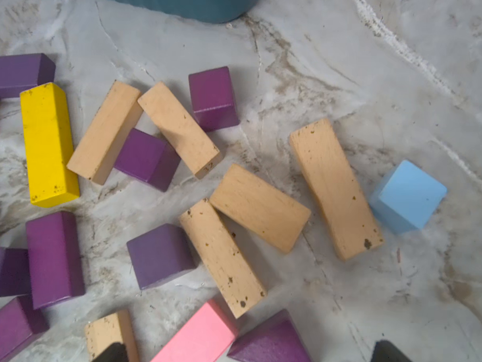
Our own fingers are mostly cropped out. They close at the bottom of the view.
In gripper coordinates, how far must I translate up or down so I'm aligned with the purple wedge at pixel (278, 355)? down: 51 mm
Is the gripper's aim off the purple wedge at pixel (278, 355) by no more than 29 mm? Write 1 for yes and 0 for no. 0
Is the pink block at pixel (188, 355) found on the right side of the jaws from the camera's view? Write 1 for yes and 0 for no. 0
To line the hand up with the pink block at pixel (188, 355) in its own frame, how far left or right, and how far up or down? left: 40 mm, down: 66 mm
